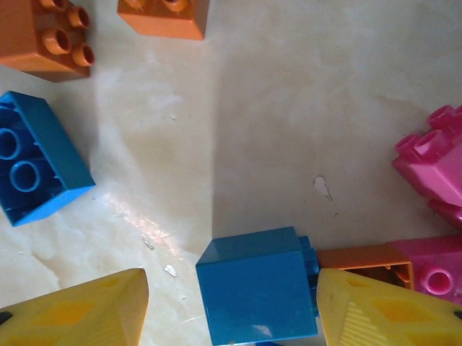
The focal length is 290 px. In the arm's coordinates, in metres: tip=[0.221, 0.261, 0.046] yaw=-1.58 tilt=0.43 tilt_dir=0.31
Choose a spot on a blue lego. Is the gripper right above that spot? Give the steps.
Blue lego: pixel (256, 288)
Where the gripper would land: (235, 275)
Error right in the image ≈ 0.007 m
Error up in the image ≈ -0.004 m
Image right, in the arm's axes = (cos(yaw), sin(yaw)) = (cos(-1.58), sin(-1.58)) = (-0.009, -1.000)
Image up, in the arm's axes = (-sin(yaw), cos(yaw)) = (1.000, -0.009)
Move = error right × image right + error up × image up = 0.007 × (-0.009, -1.000) + (-0.004) × (1.000, -0.009) = (-0.004, -0.007) m
Goal = tip + move = (0.221, 0.261) + (-0.004, -0.007) = (0.217, 0.254) m
Distance to move = √((-0.004)² + (-0.007)²) = 0.008 m
Lined up (within 0.02 m)? 0.008 < 0.02, so yes
